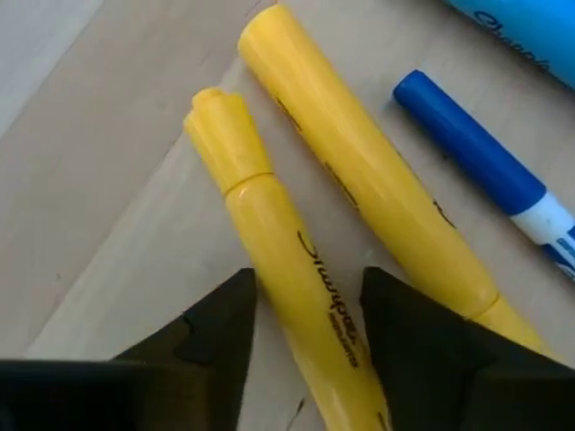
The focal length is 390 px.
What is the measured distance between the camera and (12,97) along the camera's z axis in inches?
4.42

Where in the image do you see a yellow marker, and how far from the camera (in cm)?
(289, 275), 9.4 cm

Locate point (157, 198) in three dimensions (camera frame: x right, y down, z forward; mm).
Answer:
(-37, -5, 109)

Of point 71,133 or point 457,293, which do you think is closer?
point 457,293

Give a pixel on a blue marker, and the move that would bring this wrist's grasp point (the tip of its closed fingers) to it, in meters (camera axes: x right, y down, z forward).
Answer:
[498,184], offset (0.049, -0.028, -0.011)

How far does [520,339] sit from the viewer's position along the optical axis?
9.3 cm

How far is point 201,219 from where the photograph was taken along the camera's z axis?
108 millimetres

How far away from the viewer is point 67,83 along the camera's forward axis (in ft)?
0.369

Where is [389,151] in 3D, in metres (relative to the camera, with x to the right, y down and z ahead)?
(0.025, -0.015, 0.096)

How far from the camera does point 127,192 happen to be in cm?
10.9

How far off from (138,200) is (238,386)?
2.27 inches

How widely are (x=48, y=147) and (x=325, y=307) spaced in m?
0.092

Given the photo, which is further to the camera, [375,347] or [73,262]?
[73,262]

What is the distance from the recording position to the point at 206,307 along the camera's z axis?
3.09 inches

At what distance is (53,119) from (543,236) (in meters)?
0.138

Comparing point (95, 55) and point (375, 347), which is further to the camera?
point (95, 55)

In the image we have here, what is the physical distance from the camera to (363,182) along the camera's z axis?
3.74 inches

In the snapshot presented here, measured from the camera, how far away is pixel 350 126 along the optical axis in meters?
0.095

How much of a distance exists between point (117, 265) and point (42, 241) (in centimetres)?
2.4
